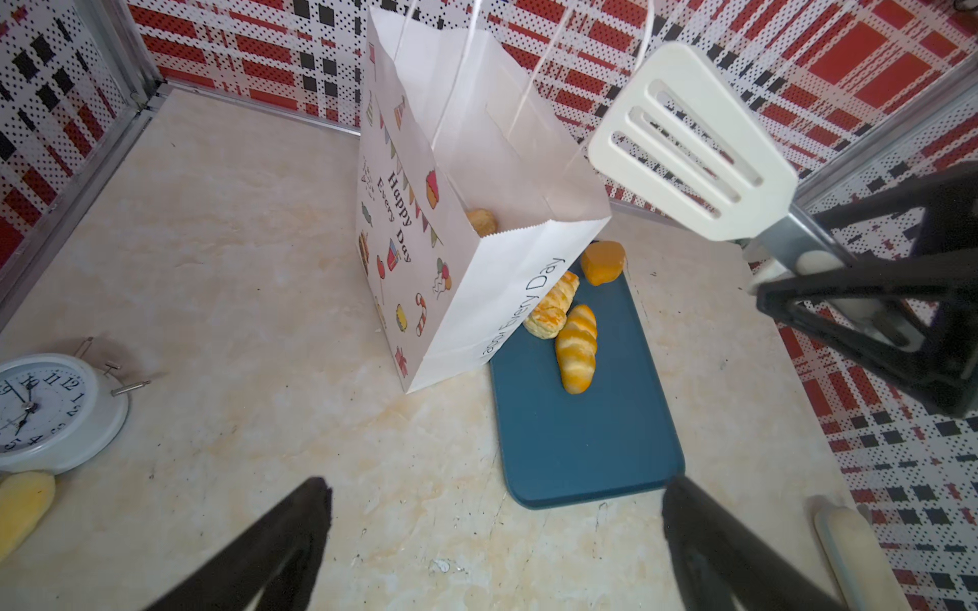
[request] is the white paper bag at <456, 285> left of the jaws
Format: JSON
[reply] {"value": true}
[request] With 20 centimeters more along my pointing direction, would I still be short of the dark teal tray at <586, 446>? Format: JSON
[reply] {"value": true}
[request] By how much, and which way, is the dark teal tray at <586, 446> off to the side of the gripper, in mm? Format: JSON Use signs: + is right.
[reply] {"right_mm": 120}
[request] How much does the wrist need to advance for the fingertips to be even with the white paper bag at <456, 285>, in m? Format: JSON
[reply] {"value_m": 0.146}
